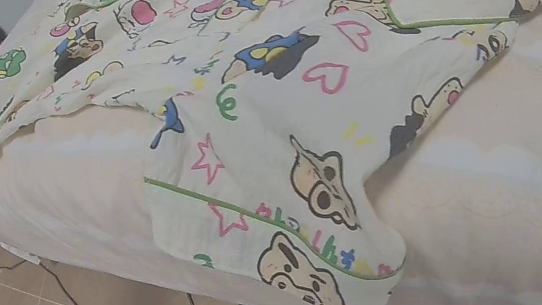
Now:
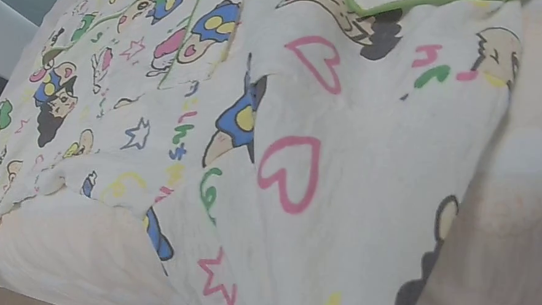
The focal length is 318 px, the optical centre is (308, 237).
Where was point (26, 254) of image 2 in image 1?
[26, 194]
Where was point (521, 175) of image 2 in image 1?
[502, 174]
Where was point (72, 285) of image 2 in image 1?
[74, 228]
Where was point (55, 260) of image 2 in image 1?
[62, 201]
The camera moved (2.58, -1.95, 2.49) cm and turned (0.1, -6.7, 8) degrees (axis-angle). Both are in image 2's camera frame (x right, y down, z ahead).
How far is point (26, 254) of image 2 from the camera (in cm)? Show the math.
Same point in image 1: (26, 194)
Lens distortion: too large to triangulate
Estimated depth ≈ 22.1 cm
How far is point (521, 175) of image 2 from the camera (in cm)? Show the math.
Same point in image 1: (502, 174)
Lens distortion: too large to triangulate
Estimated depth ≈ 8.7 cm
